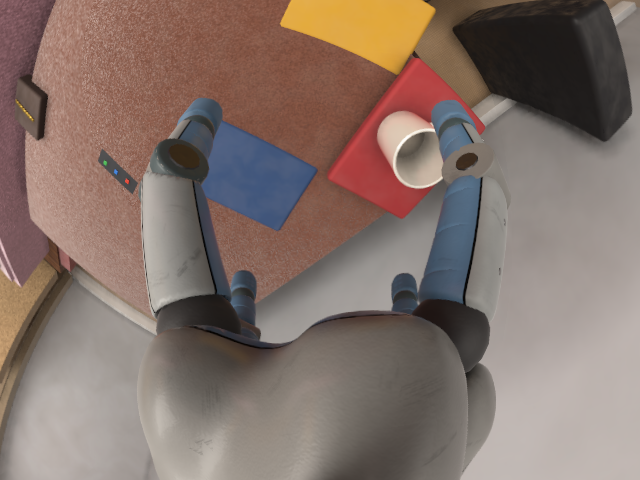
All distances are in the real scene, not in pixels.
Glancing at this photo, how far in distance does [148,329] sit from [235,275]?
2287mm

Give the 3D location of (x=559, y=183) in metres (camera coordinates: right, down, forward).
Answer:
(0.558, -0.132, 0.364)

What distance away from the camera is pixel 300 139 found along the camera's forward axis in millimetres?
391

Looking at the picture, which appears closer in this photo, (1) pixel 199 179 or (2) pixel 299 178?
(1) pixel 199 179

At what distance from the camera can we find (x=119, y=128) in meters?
0.352

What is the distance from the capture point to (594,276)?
9.08 inches

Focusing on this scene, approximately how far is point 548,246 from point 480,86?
678mm

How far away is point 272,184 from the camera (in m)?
0.443

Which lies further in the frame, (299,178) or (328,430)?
(299,178)

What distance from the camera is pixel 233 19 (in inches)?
9.94

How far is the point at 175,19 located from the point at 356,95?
0.344 m

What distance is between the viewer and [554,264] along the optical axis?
0.314 m

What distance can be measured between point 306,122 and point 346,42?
149mm

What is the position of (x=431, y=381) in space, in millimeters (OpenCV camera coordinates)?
(15, 19, 27)

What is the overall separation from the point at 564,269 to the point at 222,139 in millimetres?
677

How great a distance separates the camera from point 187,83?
31.6 cm

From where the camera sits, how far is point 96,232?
53.4 cm

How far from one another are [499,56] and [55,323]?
300.1 centimetres

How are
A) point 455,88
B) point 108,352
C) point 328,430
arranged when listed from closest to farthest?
point 328,430 → point 455,88 → point 108,352

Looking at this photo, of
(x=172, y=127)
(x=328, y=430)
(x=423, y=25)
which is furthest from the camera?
(x=172, y=127)

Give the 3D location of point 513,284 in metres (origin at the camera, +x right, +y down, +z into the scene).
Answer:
(0.381, 0.088, 0.371)

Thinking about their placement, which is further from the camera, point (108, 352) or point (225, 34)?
point (108, 352)

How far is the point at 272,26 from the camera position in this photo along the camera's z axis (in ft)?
0.872
